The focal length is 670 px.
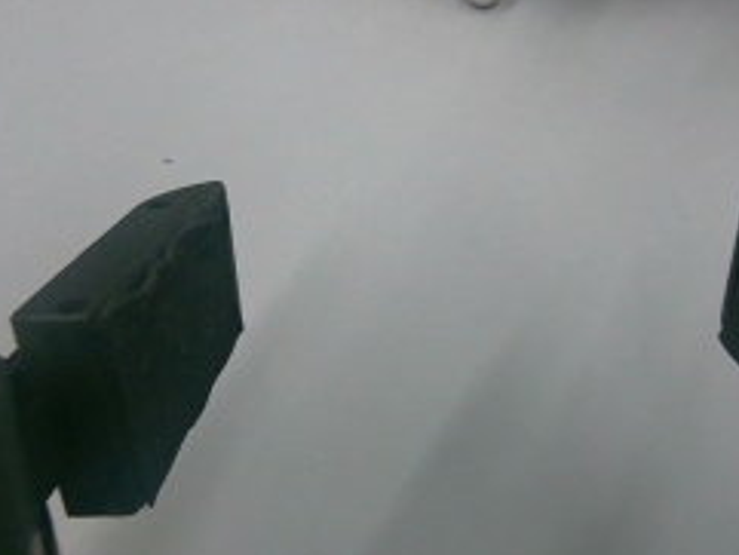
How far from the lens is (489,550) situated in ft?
0.398

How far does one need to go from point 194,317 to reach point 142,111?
0.144 metres

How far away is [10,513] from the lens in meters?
0.055

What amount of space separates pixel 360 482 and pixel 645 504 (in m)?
0.054

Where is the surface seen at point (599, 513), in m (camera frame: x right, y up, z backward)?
(0.043, -0.044, -0.120)

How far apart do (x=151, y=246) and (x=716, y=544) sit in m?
0.105

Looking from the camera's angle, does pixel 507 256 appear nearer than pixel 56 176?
Yes

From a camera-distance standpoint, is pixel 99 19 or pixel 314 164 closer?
pixel 314 164

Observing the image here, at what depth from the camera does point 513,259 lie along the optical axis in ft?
0.506

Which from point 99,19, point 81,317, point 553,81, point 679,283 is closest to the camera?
point 81,317

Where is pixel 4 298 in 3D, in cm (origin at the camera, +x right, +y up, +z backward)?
(-9.3, -0.5, -18.1)

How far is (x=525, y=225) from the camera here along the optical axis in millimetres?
158

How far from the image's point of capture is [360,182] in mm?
178

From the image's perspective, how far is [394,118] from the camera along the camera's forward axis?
0.188m

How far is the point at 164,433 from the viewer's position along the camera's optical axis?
81 mm

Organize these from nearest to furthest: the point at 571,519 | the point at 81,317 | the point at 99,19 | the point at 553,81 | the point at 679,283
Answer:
the point at 81,317, the point at 571,519, the point at 679,283, the point at 553,81, the point at 99,19

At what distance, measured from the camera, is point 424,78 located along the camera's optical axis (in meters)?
0.194

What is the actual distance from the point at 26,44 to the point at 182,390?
211 mm

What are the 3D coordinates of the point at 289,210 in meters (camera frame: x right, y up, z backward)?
(-0.020, 0.018, -0.177)

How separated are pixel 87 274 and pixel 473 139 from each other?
0.121m

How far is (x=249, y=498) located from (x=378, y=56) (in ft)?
0.436

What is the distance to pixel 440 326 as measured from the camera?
0.149 m

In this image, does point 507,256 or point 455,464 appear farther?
point 507,256
